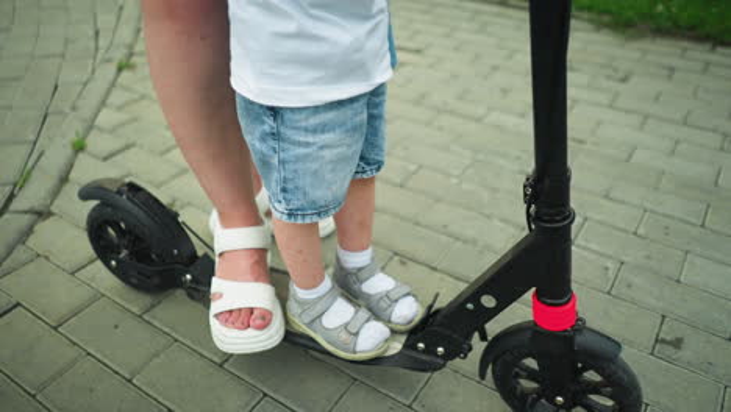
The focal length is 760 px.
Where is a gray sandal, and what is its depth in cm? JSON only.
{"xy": [330, 336], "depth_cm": 108.9}
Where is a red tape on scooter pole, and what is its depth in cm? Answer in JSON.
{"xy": [555, 314], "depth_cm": 93.3}
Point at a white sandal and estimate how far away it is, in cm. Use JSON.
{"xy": [242, 294], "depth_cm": 110.4}
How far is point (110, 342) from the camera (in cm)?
118.5
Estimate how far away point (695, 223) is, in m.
1.426
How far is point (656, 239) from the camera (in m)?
1.393
